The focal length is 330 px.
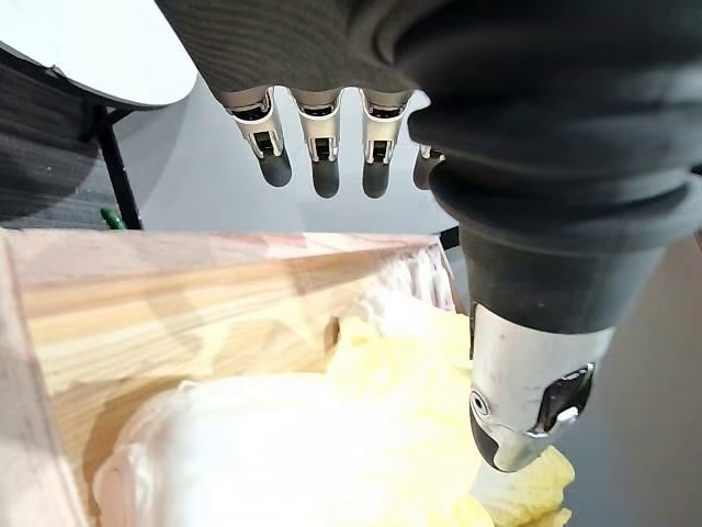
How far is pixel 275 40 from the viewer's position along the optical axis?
7.1 cm

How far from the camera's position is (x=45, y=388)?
133mm

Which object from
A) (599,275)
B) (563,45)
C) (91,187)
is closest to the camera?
(563,45)

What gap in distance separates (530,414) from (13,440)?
6.72 inches

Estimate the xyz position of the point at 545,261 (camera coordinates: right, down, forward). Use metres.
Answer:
(0.039, -0.002, 0.069)

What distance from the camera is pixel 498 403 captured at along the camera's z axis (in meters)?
0.099

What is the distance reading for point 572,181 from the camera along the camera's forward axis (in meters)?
0.056

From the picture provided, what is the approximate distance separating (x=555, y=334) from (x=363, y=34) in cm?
7.6

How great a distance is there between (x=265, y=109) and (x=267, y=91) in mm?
18

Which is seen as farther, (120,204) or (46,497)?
(120,204)

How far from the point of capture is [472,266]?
0.270 ft

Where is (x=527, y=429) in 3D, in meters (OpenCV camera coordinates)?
(0.049, 0.046, 0.097)

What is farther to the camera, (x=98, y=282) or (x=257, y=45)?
(x=98, y=282)

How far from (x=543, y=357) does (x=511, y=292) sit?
2.0 centimetres

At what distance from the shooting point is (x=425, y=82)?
0.202 feet

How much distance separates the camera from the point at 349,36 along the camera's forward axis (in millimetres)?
66

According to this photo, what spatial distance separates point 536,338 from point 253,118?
116 mm

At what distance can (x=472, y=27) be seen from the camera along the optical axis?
0.049m

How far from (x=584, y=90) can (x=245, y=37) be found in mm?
67

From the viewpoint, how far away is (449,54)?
0.054m

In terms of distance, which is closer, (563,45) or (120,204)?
(563,45)

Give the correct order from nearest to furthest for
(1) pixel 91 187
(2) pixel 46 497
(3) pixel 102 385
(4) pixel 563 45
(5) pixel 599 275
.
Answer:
(4) pixel 563 45
(5) pixel 599 275
(2) pixel 46 497
(3) pixel 102 385
(1) pixel 91 187

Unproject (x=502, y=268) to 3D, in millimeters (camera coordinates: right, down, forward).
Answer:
(32, -1, 75)
